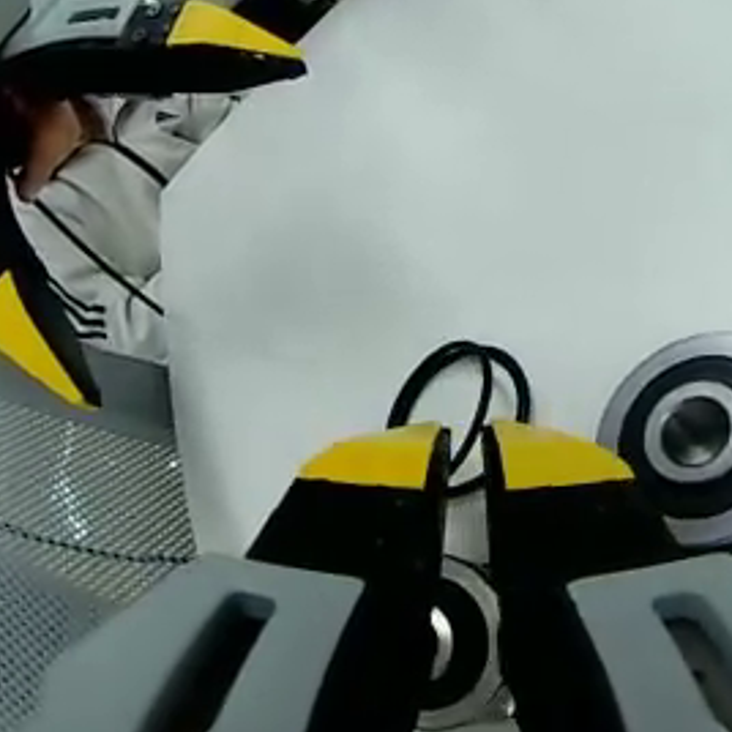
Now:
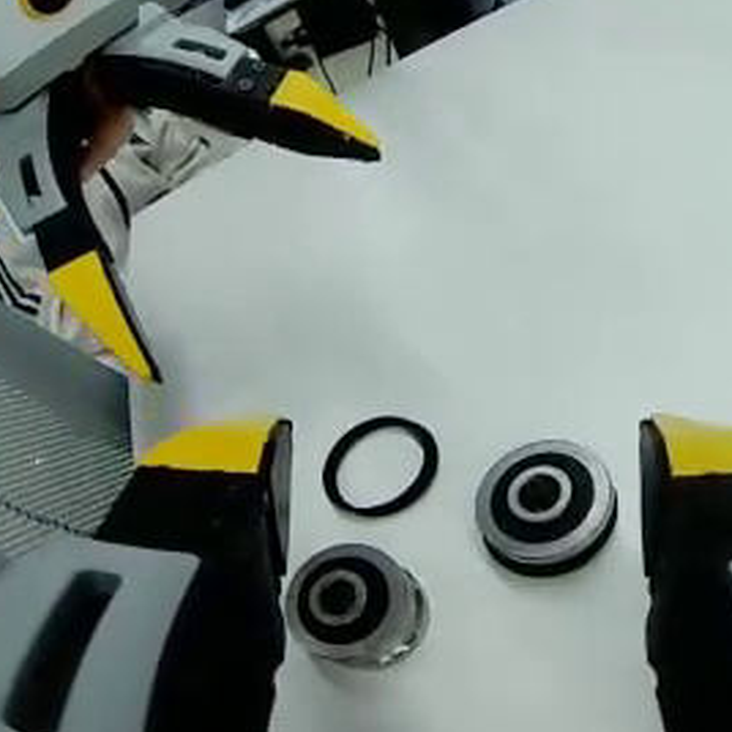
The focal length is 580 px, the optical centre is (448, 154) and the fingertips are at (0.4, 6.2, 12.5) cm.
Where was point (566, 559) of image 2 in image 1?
out of view
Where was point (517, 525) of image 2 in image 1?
[673, 493]
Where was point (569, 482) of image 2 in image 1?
out of view
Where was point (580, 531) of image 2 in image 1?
out of view
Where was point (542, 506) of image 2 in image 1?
[705, 453]
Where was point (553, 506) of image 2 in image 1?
[723, 449]
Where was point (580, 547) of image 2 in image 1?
out of view
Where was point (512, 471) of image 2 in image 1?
[643, 401]
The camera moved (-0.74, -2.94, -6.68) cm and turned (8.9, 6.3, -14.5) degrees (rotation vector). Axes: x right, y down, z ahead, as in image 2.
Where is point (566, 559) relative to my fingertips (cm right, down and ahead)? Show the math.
Same point in image 1: out of view, so can't triangulate
Depth by eye ≈ 13.3 cm
Right of the camera ≈ 3.4 cm
Down from the camera ≈ 11.5 cm
Offset = (right, down, depth) - fingertips = (3.4, 11.5, 13.3) - (0.4, 6.2, 12.5) = (3.0, 5.3, 0.8) cm
Between the fingers? no
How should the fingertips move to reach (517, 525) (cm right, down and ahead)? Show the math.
Same point in image 1: (673, 493)
Lens distortion: too large to triangulate
Depth by eye ≈ 14.3 cm
Right of the camera ≈ 2.0 cm
Down from the camera ≈ 10.8 cm
Offset = (right, down, depth) - fingertips = (2.0, 10.8, 14.3) - (0.4, 6.2, 12.5) = (1.6, 4.6, 1.8) cm
Between the fingers? no
